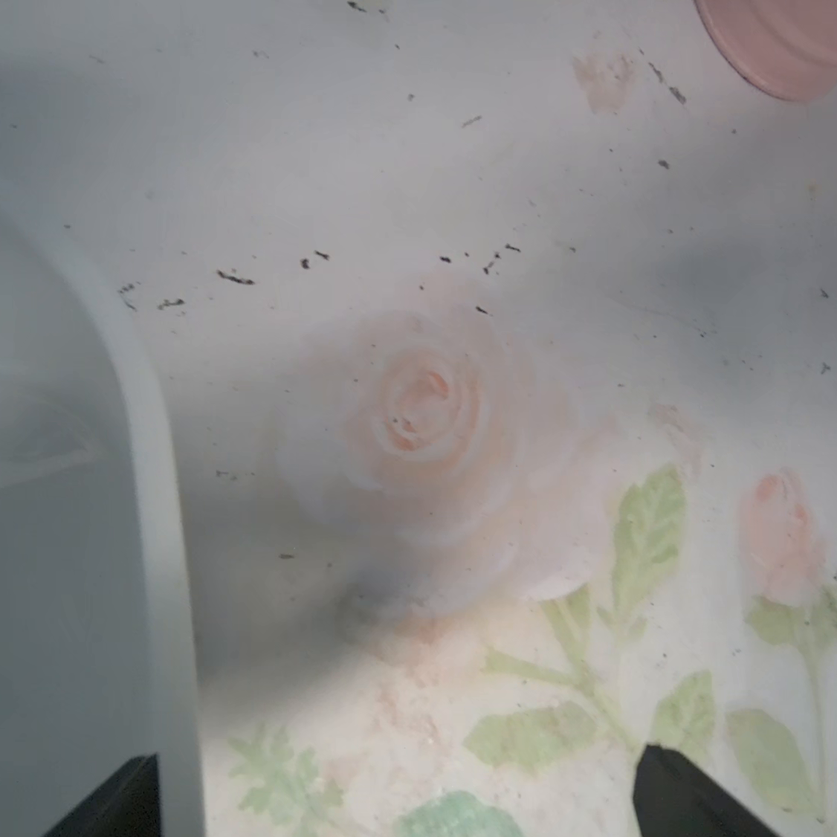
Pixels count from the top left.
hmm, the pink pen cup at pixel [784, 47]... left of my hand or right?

Right.

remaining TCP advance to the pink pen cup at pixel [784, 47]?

188 millimetres.

